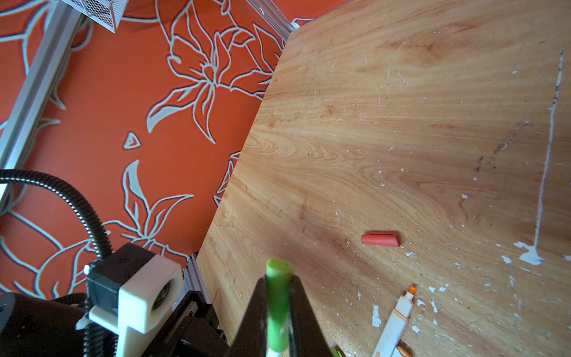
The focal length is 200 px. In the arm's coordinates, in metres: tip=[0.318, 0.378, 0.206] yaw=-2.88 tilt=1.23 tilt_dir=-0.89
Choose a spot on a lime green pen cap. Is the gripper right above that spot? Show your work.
Lime green pen cap: pixel (279, 267)
Spot straight below the gripper: (277, 287)
Error right in the picture ≈ 0.005 m
Error up in the picture ≈ 0.007 m
Picture right, in the arm's axes = (cos(yaw), sin(yaw)) = (cos(-2.88), sin(-2.88)) = (-0.966, -0.259)
Picture up, in the arm's axes = (-sin(yaw), cos(yaw)) = (0.259, -0.966)
Move = error right * picture right + error up * picture up = 0.005 * (-0.966, -0.259) + 0.007 * (0.259, -0.966) = (-0.003, -0.008) m
Goal = tip + move = (0.318, 0.378) + (-0.003, -0.008) = (0.315, 0.370) m
Length of the move = sqrt((-0.003)^2 + (-0.008)^2) = 0.009 m
Lined up (within 0.02 m)? 0.009 < 0.02, so yes
